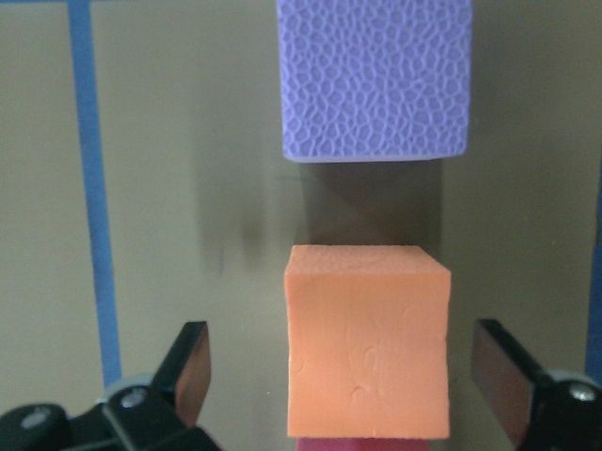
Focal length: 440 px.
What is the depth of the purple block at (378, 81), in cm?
13.4
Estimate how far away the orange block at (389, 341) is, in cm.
15.2
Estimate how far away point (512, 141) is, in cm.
19.5
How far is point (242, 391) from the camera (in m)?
0.216
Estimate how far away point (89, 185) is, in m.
0.206
